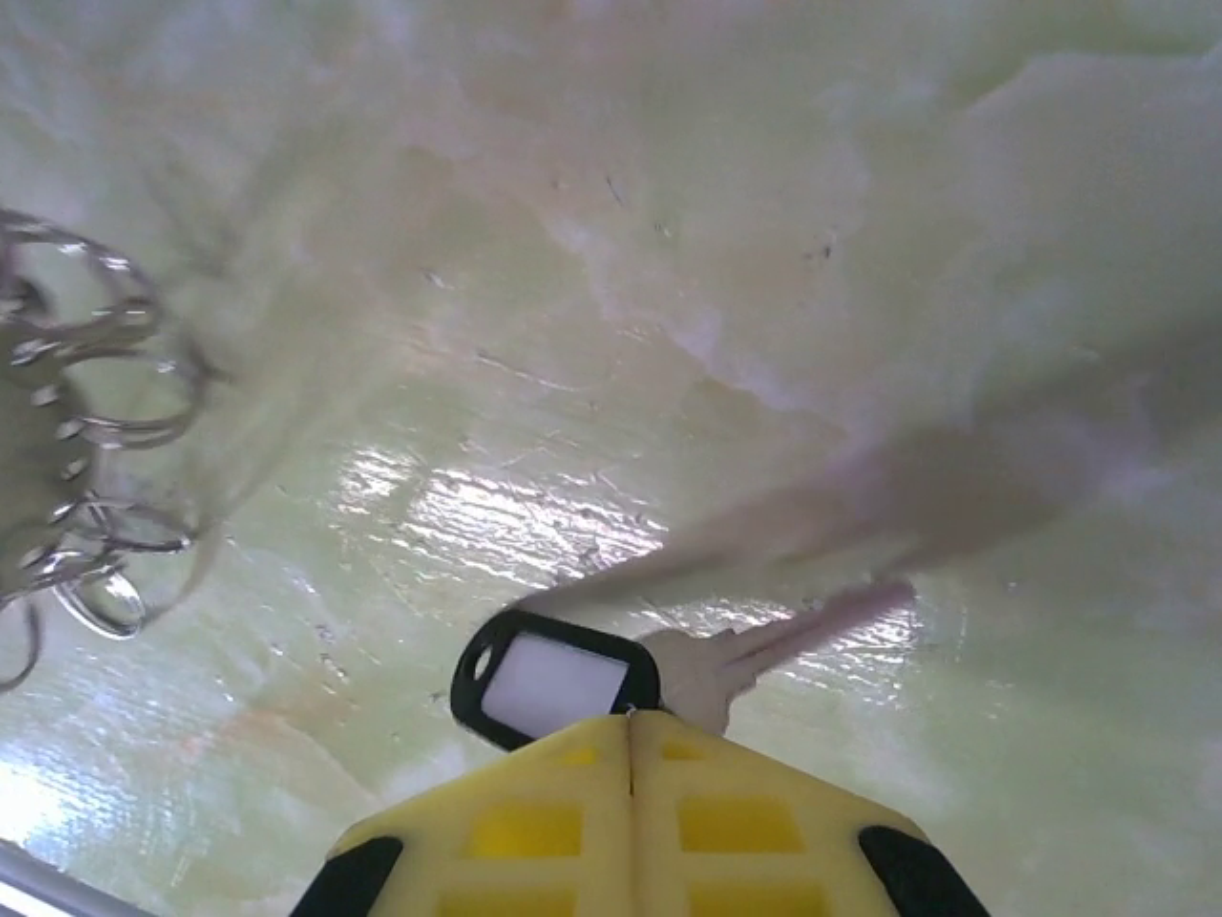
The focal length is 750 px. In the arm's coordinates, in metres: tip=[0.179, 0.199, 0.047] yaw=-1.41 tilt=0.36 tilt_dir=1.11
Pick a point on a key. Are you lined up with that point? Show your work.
Key: pixel (707, 673)
Going straight down, the gripper lands at: (690, 625)
Offset right in the picture ≈ 0.003 m
Offset up in the picture ≈ -0.009 m
Picture right, in the arm's axes = (cos(yaw), sin(yaw)) = (cos(-1.41), sin(-1.41)) = (0.160, -0.987)
Picture up, in the arm's axes = (-sin(yaw), cos(yaw)) = (0.987, 0.160)
Move = offset right × picture right + offset up × picture up = 0.003 × (0.160, -0.987) + (-0.009) × (0.987, 0.160) = (-0.008, -0.004) m
Goal = tip + move = (0.179, 0.199) + (-0.008, -0.004) = (0.171, 0.195) m
Length of the move = √((-0.008)² + (-0.004)²) = 0.009 m
Lined up (within 0.02 m)? 0.009 < 0.02, so yes
